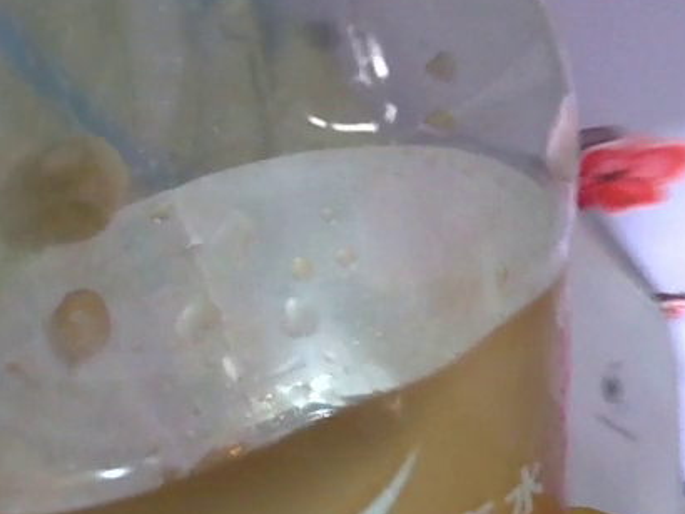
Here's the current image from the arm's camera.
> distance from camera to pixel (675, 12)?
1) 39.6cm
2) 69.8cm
1
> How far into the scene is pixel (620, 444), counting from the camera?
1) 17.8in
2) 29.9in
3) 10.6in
1
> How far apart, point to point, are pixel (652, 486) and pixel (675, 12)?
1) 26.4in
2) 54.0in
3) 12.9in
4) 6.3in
3
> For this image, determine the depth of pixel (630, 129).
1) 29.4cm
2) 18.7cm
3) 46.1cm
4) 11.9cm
3
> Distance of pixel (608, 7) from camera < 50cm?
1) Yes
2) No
1
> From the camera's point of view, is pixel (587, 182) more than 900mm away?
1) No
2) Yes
1
